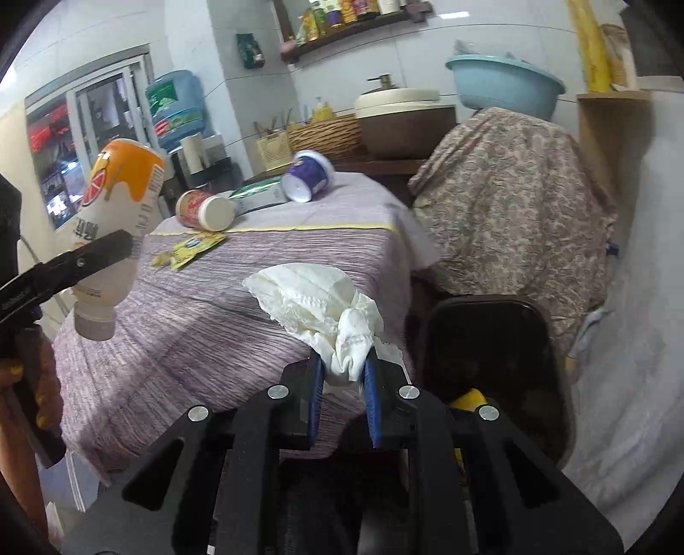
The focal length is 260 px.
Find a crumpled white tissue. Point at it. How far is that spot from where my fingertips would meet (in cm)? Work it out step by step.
Where the fingertips would meet: pixel (344, 348), depth ≈ 12.9 cm
Crumpled white tissue: pixel (316, 303), depth ≈ 11.6 cm
Ahead = object depth - fingertip depth = 11.6 - 12.9 = -1.3 cm
Right of the fingertips ≈ -1.2 cm
Down from the fingertips ≈ -2.4 cm
Total distance = √(ahead² + right² + down²) = √((-1.3)² + (-1.2)² + (-2.4)²) = 3.0 cm
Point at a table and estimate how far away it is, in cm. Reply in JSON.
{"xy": [213, 308], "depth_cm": 24.2}
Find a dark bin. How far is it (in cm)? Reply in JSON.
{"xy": [487, 341], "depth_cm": 40.8}
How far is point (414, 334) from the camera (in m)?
0.374
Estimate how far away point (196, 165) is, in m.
0.907
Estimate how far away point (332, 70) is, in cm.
94.8
